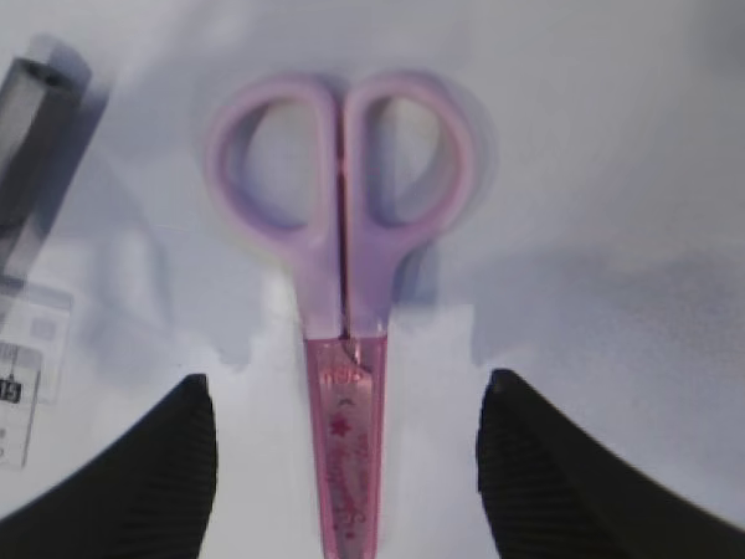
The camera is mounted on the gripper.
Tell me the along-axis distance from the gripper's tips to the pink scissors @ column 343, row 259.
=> Roughly 0.018 m ahead of the tips.
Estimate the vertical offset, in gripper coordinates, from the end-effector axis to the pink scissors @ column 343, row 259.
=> You'd move 0.020 m up.
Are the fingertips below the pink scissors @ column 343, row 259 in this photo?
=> Yes.
